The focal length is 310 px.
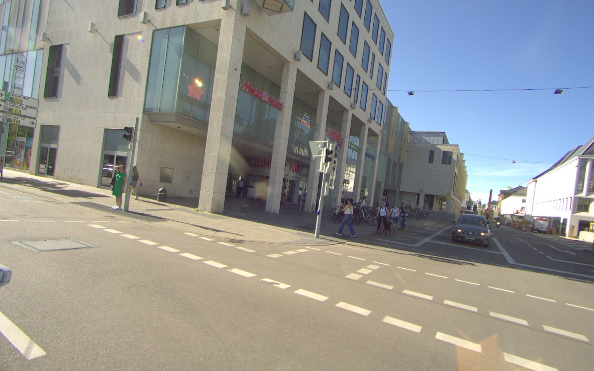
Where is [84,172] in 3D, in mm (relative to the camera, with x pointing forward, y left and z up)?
(19382, 13591, 1286)

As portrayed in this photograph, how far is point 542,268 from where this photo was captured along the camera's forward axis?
11.2 metres

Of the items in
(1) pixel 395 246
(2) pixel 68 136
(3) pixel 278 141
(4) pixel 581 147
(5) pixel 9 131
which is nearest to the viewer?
(1) pixel 395 246

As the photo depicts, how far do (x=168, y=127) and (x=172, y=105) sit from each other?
2.55m

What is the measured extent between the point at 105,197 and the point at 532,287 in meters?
17.5

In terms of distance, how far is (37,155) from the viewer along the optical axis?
72.1 ft

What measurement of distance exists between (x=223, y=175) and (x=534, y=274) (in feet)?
42.2

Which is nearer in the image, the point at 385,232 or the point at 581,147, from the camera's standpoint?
the point at 385,232

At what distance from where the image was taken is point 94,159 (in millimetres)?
18958

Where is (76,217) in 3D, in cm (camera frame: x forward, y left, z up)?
(924, 670, -69)

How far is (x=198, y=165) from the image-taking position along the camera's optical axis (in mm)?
21386

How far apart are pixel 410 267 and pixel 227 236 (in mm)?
5481

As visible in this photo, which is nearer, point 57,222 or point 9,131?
point 57,222

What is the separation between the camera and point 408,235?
17.8 m

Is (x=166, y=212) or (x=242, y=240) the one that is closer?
(x=242, y=240)

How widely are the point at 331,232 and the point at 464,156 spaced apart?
197 feet

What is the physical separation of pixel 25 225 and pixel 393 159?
55387mm

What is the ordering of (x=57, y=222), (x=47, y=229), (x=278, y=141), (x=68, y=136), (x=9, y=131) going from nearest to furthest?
1. (x=47, y=229)
2. (x=57, y=222)
3. (x=278, y=141)
4. (x=68, y=136)
5. (x=9, y=131)

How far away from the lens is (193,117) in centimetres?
1717

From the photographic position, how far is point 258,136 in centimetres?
2221

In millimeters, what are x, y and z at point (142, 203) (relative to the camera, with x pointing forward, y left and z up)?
(14967, 7662, -468)

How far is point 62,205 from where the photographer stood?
1197cm

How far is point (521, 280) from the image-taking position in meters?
8.42
